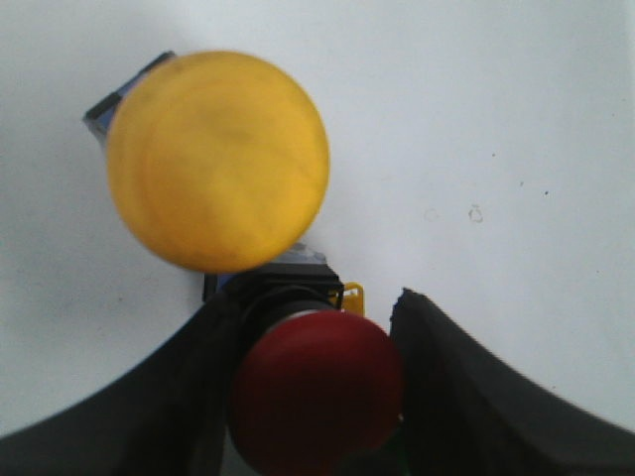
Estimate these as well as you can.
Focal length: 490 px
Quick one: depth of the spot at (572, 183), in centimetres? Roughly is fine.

23 cm

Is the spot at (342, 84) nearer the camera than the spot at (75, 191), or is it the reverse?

The spot at (75, 191)

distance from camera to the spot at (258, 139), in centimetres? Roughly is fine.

8 cm

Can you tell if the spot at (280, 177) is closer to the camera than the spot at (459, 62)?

Yes

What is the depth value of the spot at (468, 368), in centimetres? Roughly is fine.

9 cm

